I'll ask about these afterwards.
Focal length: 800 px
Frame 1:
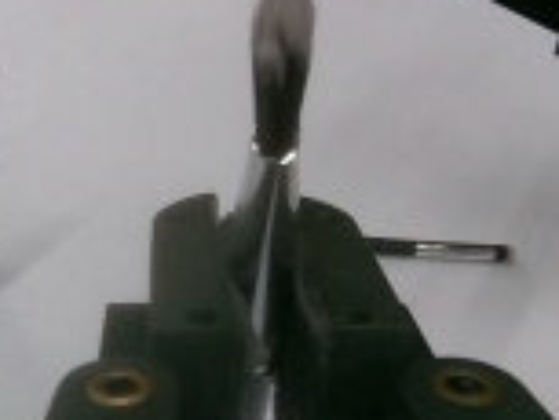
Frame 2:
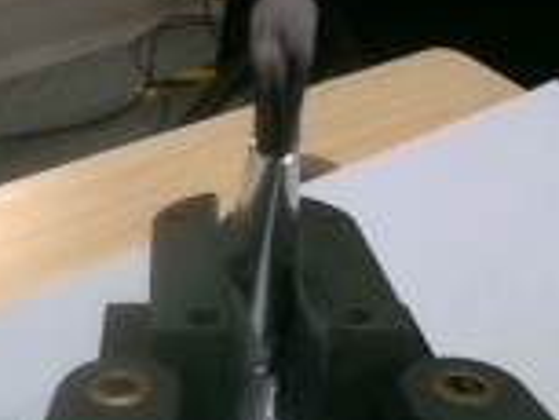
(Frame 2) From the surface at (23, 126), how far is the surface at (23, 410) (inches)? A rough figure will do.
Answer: The direct distance between the surface at (23, 126) and the surface at (23, 410) works out to 54 inches.
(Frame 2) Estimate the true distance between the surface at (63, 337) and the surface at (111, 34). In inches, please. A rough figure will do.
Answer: Going straight from the surface at (63, 337) to the surface at (111, 34) covers 68 inches.
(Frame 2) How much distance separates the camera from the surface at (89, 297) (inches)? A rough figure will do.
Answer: Along the camera's viewing axis, the surface at (89, 297) is 15 inches out.
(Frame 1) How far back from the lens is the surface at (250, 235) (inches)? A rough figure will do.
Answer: The surface at (250, 235) is at a depth of 3 inches.
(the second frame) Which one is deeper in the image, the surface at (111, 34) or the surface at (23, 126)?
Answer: Between the surface at (23, 126) and the surface at (111, 34), the one lying at greater depth is the surface at (111, 34).
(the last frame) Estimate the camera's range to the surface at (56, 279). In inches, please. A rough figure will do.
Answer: The surface at (56, 279) has a depth from the camera of 15 inches.
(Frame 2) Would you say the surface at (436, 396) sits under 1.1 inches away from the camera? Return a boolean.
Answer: false
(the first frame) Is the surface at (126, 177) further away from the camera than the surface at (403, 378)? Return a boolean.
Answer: true
